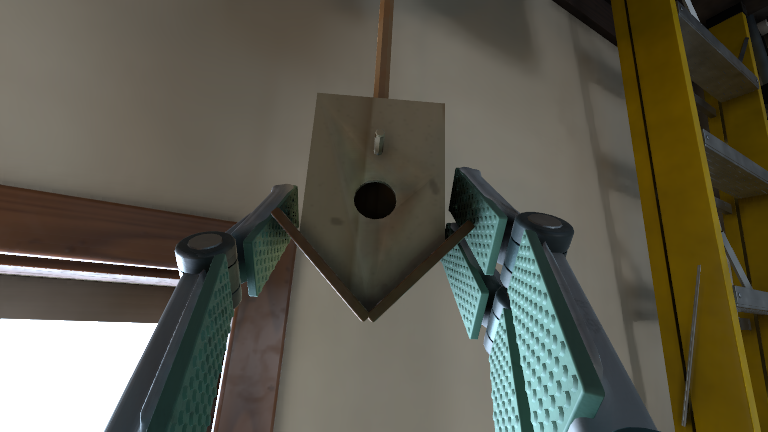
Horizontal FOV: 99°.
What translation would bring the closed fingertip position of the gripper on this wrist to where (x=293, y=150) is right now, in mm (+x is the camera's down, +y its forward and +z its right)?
(-90, 252, -111)

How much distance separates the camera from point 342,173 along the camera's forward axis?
0.508 feet

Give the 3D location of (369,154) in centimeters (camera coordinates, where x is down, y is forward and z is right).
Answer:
(-2.9, 15.8, -0.7)

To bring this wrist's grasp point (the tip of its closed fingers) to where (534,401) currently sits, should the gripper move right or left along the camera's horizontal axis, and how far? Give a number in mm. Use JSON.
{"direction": "right", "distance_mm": 41}

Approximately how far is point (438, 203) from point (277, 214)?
2.82 inches

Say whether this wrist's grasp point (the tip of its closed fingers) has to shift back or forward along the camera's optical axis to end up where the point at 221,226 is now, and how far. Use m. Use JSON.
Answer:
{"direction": "forward", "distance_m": 0.176}

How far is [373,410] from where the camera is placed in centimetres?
39.9

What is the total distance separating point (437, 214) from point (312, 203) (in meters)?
0.057

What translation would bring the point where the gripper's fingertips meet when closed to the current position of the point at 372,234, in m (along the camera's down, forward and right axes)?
(0.003, -0.028, 0.001)

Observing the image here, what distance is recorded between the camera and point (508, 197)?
607mm

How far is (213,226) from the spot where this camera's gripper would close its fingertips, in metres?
0.244

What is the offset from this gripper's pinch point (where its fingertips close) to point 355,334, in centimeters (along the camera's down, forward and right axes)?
(14.1, 23.4, -2.9)

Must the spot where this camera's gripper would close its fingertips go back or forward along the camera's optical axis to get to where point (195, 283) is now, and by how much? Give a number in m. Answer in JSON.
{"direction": "back", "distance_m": 0.066}

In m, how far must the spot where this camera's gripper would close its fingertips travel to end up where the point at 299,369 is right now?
0.270

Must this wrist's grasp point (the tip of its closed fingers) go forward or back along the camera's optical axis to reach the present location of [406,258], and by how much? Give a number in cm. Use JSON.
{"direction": "back", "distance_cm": 3.0}

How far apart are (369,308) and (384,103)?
0.327 ft

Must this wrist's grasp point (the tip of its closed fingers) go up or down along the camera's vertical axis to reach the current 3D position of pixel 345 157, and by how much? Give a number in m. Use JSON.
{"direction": "up", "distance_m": 0.033}

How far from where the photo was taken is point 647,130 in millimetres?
709

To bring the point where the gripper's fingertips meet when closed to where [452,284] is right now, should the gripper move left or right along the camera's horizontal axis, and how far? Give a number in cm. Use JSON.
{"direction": "right", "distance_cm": 4.3}

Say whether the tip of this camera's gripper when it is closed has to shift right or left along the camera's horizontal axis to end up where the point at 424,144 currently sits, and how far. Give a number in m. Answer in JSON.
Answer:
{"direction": "right", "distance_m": 0.026}
